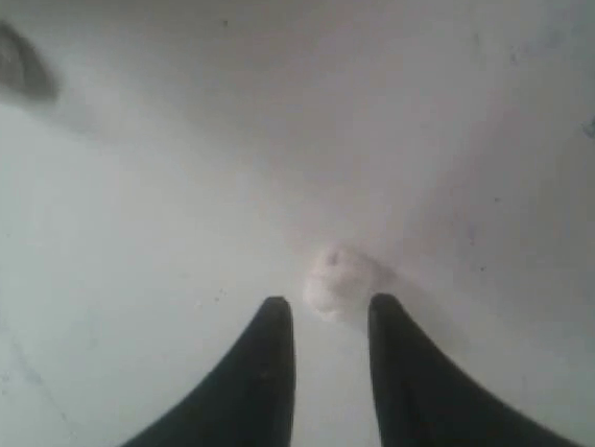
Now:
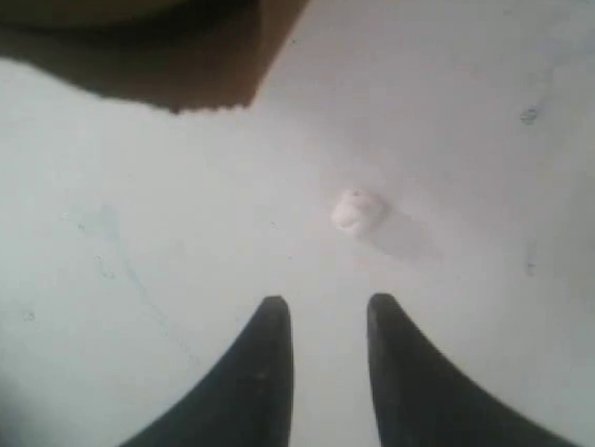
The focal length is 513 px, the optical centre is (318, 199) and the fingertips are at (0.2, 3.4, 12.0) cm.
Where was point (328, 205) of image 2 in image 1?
[296, 273]
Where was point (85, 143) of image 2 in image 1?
out of view
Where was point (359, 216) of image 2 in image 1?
[339, 300]
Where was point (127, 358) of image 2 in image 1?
out of view
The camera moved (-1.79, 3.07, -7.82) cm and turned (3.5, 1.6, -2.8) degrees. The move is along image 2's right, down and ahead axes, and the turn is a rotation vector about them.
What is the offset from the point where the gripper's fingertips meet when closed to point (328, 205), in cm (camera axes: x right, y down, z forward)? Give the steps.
In image 1: (296, 273)
Lens distortion: small
Corrected for the turn = (296, 273) rotated by (-3.5, -1.6, 2.8) degrees = (277, 304)
Parallax in y = 304 − 205 = 99 px
Pixels from centre = 304 − 199 = 105 px
Depth = (focal length × move down − pixels from centre × move ahead) / parallax = (513 × 3.07 − 105 × (-7.82)) / 99 = (1574.91 − (-821.1)) / 99 = 2396.01 / 99 = 24.2 cm
Right of the camera = (x − centre x) × depth / focal length = (328 − 318) × 24.2 / 513 = 0.5 cm
Down from the camera = (y − centre y) × depth / focal length = (205 − 199) × 24.2 / 513 = 0.3 cm
From the fingertips = (right, down, depth) − fingertips = (0.5, 0.3, 24.2) − (0.2, 3.4, 12.0) = (0.3, -3.1, 12.2) cm
Would closing now pinch that exact spot? no
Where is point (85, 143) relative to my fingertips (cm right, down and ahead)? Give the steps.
In image 1: out of view, so can't triangulate
Estimated depth ≈ 24.6 cm
Right of the camera = (x − centre x) × depth / focal length = (85 − 318) × 24.6 / 513 = -11.2 cm
Down from the camera = (y − centre y) × depth / focal length = (143 − 199) × 24.6 / 513 = -2.7 cm
From the fingertips = (right, down, depth) − fingertips = (-11.2, -2.7, 24.6) − (0.2, 3.4, 12.0) = (-11.4, -6.1, 12.6) cm
Would closing now pinch that exact spot? no
